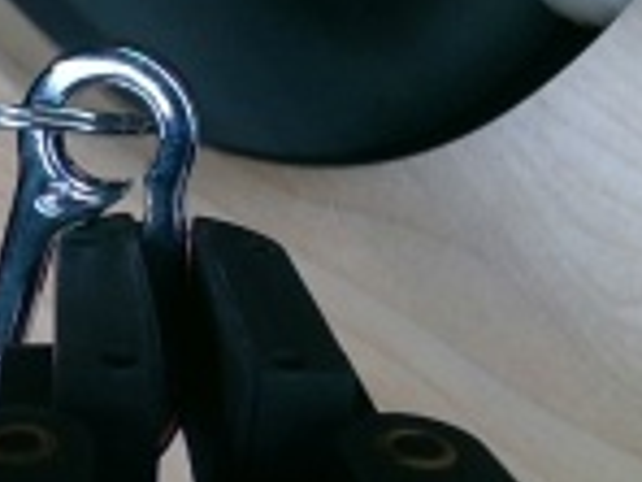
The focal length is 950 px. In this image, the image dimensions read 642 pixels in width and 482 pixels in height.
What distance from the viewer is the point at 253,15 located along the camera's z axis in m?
0.230

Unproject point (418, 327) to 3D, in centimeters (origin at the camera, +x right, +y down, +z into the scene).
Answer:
(2.3, 2.2, 24.8)

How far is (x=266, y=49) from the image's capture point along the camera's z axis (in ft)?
0.761

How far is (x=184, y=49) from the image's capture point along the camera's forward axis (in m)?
0.228

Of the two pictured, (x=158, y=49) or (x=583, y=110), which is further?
(x=583, y=110)

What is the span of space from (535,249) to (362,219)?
0.144ft

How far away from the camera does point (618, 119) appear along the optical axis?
254 mm

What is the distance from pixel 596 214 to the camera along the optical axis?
0.256 meters

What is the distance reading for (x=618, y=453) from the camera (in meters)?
0.263

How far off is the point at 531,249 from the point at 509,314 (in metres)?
0.017

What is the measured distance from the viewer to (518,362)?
255 millimetres

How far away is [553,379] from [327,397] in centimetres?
18.9

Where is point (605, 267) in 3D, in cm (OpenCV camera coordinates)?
(6.8, 0.7, 25.7)

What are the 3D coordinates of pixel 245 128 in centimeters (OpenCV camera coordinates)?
(-1.9, -2.7, 23.3)

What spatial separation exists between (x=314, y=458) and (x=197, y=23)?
167 mm

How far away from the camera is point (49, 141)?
0.108 metres

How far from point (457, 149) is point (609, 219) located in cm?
4.2

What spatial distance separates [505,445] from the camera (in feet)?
0.841
